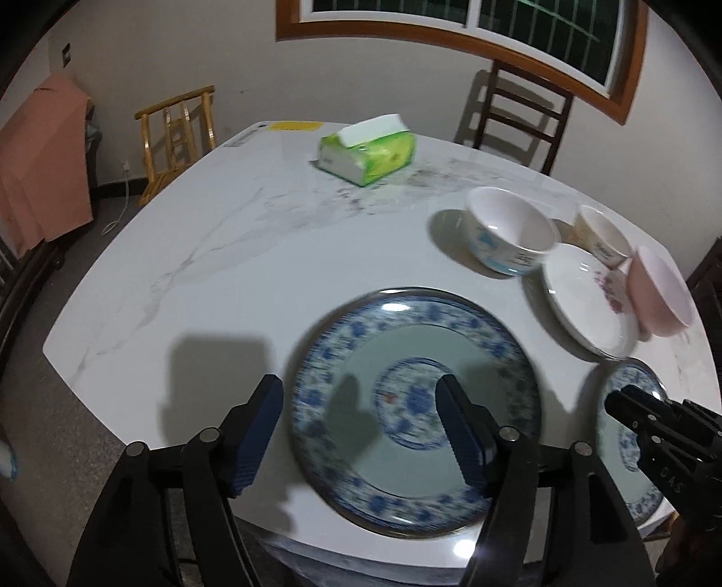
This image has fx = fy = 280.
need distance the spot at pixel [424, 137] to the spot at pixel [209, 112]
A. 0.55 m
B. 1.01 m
B
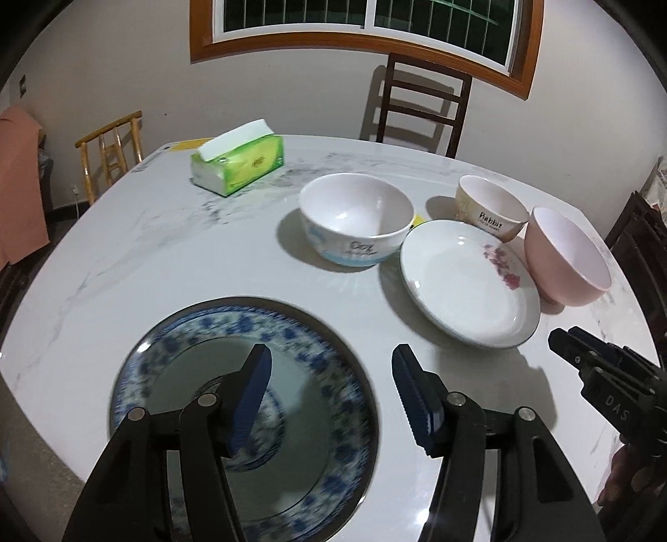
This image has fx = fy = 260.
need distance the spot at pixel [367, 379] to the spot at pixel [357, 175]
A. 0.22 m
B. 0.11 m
A
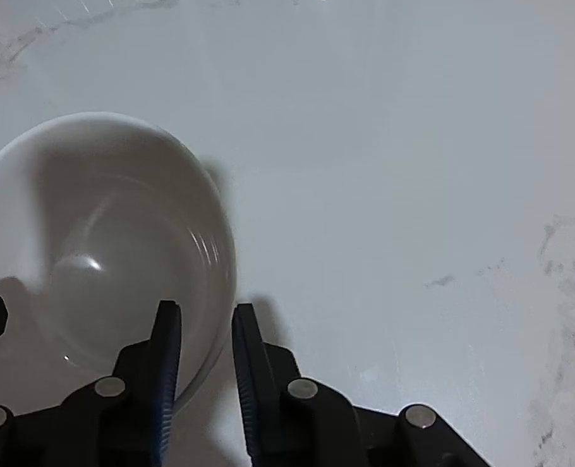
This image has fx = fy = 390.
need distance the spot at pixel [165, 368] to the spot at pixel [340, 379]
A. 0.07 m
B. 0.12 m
B
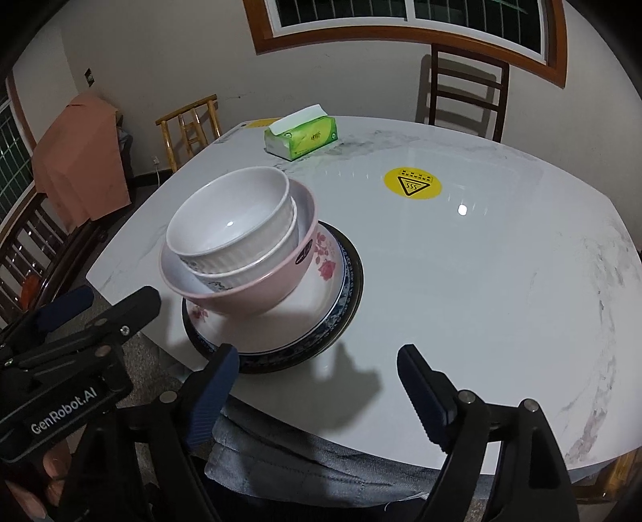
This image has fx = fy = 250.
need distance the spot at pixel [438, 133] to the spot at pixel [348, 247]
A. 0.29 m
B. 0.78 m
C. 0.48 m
C
